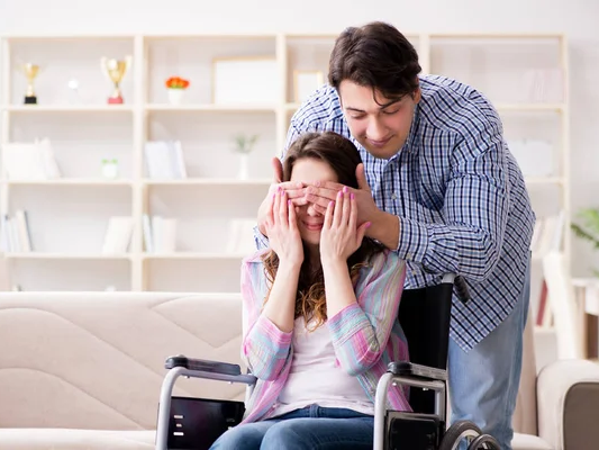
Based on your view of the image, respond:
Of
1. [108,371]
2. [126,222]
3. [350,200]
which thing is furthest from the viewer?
[126,222]

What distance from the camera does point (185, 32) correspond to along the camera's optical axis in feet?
36.1

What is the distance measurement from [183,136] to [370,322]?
777 cm

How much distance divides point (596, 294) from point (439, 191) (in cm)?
462

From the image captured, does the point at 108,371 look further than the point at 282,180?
Yes

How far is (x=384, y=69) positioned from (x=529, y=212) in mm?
914

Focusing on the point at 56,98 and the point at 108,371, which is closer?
the point at 108,371

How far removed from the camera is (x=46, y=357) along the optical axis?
18.2 ft

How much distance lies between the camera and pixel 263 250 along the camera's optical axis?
3.81 metres

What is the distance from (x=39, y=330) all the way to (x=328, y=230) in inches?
91.6

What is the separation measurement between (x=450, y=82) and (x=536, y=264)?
23.2 feet

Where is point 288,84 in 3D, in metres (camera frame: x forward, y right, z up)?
(11.05, -0.07, 0.82)

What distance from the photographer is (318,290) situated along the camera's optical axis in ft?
12.0

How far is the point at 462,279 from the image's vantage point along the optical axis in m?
3.65

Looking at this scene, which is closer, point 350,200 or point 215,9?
point 350,200

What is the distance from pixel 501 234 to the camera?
3.65 m

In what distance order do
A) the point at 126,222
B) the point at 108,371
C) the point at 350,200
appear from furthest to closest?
the point at 126,222 → the point at 108,371 → the point at 350,200

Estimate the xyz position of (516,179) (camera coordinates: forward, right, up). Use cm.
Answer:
(417, 48, 10)

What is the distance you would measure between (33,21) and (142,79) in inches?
35.0

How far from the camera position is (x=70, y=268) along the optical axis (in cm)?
1109

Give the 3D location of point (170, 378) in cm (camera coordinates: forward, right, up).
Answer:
(333, -23, -27)

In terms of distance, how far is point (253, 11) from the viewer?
1105 cm

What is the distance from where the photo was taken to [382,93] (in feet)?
11.2
